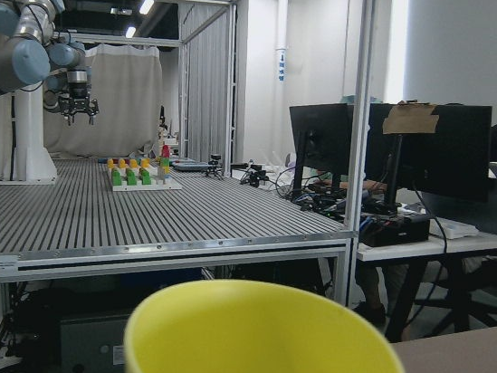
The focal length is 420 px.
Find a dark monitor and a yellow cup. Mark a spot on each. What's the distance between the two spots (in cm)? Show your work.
Dark monitor: at (320, 126), depth: about 198.7 cm
Yellow cup: at (220, 341), depth: about 13.7 cm
Difference in the image plane: about 63.4 cm
Depth difference = 198.7 - 13.7 = 185.0 cm
Total distance = sqrt(difference in the image plane^2 + depth difference^2) = sqrt(63.4^2 + 185.0^2) = 195.6 cm
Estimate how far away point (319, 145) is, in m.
2.024
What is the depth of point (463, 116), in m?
1.376
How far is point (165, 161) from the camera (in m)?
1.922
